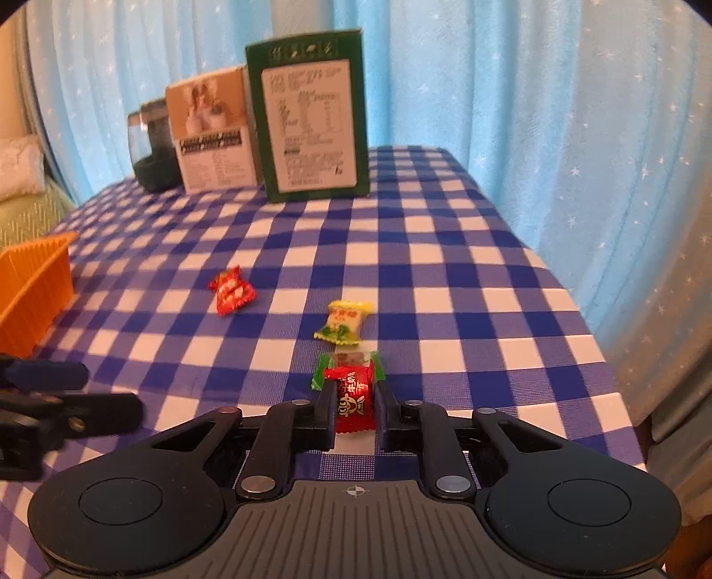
To grasp the larger red snack packet, the gripper must open about 31 mm.
Between the larger red snack packet and the small red candy at column 352, row 403, the object deeper in the scene is the larger red snack packet.
The real-world distance between the yellow-green candy at column 345, row 325 and the larger red snack packet at column 232, row 290 is approximately 101 mm.
